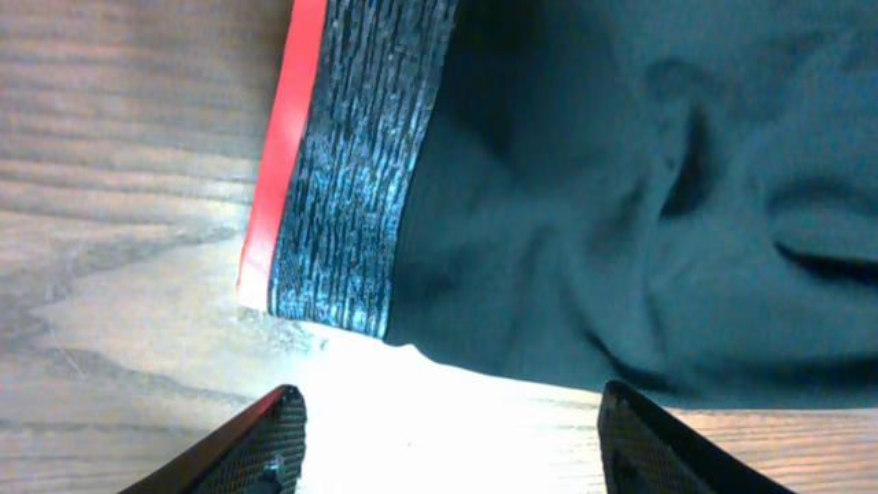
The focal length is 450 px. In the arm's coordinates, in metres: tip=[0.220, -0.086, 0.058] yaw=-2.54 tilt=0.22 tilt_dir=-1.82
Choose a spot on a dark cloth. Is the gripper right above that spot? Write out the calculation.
Dark cloth: pixel (638, 244)
Going straight down, the gripper lands at: (407, 282)
Gap right in the image ≈ 0.088 m
Gap up in the image ≈ 0.011 m
Image right, in the arm's axes = (cos(yaw), sin(yaw)) = (cos(-2.54), sin(-2.54)) = (-0.824, -0.566)
Image up, in the arm's axes = (-sin(yaw), cos(yaw)) = (0.566, -0.824)
Move = gap right × image right + gap up × image up = 0.088 × (-0.824, -0.566) + 0.011 × (0.566, -0.824) = (-0.066, -0.059) m
New position = tip + move = (0.220, -0.086) + (-0.066, -0.059) = (0.154, -0.145) m
Distance to move = √((-0.066)² + (-0.059)²) = 0.089 m
Lined up (within 0.02 m)? 0.089 ≥ 0.02, so no
